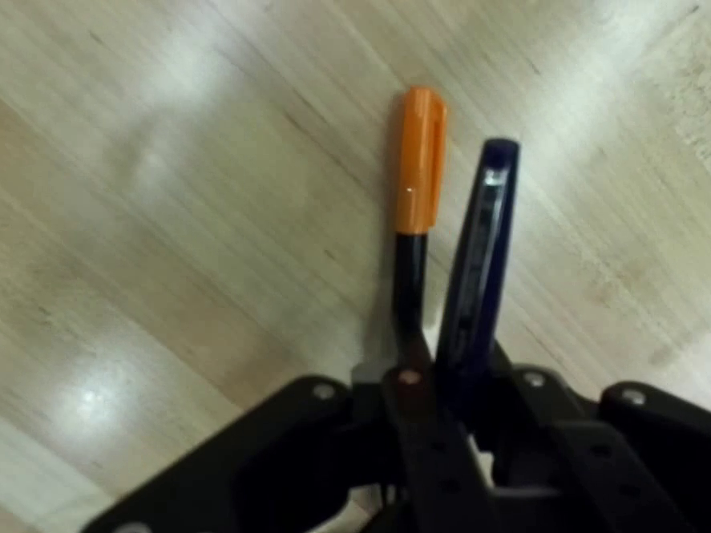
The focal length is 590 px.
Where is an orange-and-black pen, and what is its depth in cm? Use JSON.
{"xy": [424, 105], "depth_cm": 16.4}
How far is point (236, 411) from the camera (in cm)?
19.2
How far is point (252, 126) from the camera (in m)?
0.169
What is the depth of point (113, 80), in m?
0.163
